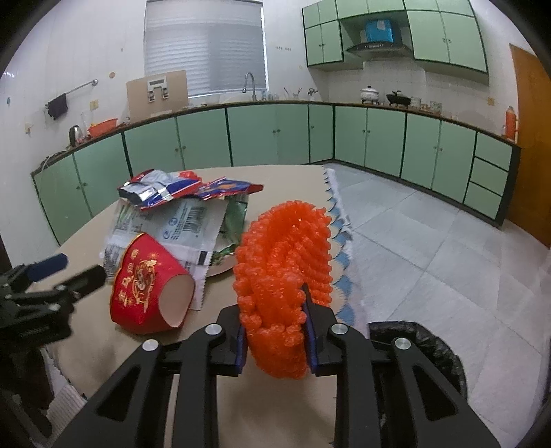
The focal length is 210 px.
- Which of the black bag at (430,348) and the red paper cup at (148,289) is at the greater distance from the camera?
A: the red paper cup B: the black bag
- B
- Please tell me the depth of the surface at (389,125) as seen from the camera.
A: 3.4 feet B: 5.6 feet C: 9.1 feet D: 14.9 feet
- B
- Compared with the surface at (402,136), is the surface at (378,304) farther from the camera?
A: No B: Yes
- A
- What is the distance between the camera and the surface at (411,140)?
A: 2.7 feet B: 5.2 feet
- B
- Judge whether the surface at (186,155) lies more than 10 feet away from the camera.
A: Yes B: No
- B
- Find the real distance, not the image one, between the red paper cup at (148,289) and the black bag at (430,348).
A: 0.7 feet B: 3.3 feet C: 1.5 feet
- C
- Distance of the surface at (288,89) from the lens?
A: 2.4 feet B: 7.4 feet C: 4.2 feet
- B
